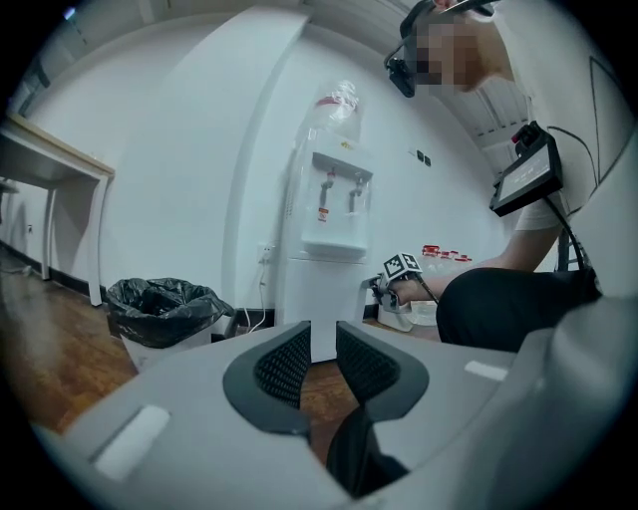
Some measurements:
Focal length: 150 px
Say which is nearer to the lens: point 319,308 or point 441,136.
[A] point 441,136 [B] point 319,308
B
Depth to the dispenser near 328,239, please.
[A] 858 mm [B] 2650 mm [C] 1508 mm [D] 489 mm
D
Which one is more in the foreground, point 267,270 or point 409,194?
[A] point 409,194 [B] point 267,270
B
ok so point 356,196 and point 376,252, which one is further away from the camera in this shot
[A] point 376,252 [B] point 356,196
A
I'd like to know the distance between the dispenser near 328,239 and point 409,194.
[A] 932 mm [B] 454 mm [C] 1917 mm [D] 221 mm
A
